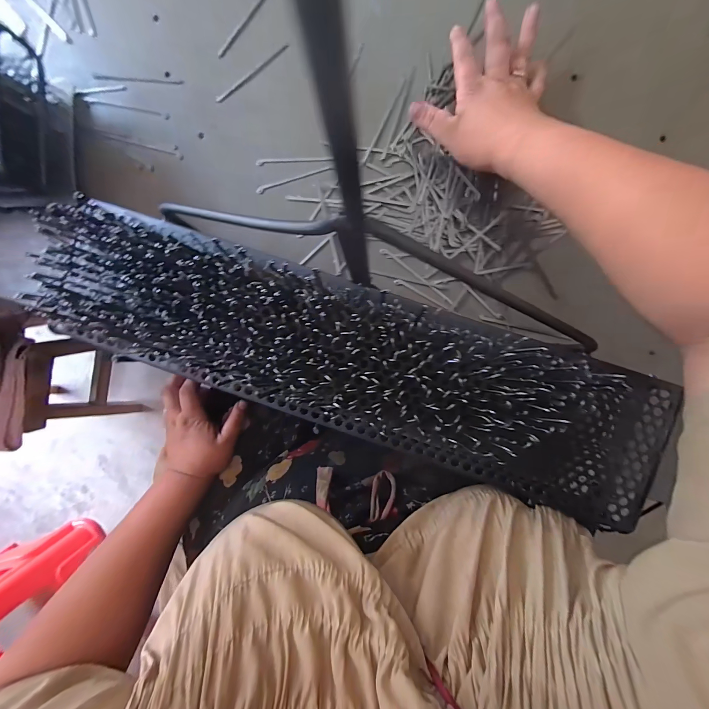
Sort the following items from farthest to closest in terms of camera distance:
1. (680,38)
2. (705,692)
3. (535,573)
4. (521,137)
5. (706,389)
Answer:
(680,38)
(521,137)
(535,573)
(706,389)
(705,692)

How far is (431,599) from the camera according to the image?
0.215 metres

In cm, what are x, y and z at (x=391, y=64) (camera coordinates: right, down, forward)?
(4.3, -33.3, 34.6)

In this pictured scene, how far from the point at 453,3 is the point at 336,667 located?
60.1 cm

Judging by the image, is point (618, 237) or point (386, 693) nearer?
point (386, 693)

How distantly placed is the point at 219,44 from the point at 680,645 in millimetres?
636

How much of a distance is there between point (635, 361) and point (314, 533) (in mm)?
411

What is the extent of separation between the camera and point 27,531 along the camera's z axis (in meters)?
1.000

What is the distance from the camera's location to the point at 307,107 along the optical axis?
14.37 inches

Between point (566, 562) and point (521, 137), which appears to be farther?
point (521, 137)

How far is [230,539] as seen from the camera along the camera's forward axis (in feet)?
0.789

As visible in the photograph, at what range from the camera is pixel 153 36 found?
365 millimetres

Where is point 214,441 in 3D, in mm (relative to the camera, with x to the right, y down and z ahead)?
(-177, 110, 383)

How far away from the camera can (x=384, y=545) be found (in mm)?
270

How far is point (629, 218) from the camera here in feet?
0.726

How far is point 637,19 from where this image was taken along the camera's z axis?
0.321 meters

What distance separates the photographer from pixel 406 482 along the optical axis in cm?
34.7

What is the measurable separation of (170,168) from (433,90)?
0.326 metres

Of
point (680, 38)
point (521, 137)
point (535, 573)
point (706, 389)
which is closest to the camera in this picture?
point (706, 389)

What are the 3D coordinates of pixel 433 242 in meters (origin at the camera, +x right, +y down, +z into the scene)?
(0.090, -0.129, 0.347)

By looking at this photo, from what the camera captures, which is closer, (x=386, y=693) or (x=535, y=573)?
(x=386, y=693)

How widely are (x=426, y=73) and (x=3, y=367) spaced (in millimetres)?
846

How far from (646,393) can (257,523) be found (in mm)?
362
